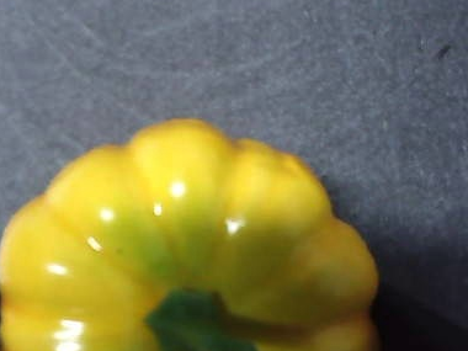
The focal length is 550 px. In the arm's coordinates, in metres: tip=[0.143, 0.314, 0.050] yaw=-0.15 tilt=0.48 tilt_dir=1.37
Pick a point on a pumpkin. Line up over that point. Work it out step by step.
Pumpkin: at (185, 292)
Where the gripper would land: (186, 299)
Offset right in the image ≈ -0.002 m
Offset up in the image ≈ 0.005 m
Image right, in the arm's axes = (cos(yaw), sin(yaw)) = (cos(-0.15), sin(-0.15)) = (0.989, -0.149)
Image up, in the arm's axes = (-sin(yaw), cos(yaw)) = (0.149, 0.989)
Move = offset right × image right + offset up × image up = -0.002 × (0.989, -0.149) + 0.005 × (0.149, 0.989) = (-0.001, 0.005) m
Goal = tip + move = (0.143, 0.314) + (-0.001, 0.005) = (0.142, 0.319) m
Length of the move = √((-0.001)² + 0.005²) = 0.005 m
Lined up before moving (within 0.02 m)? 0.005 < 0.02, so yes
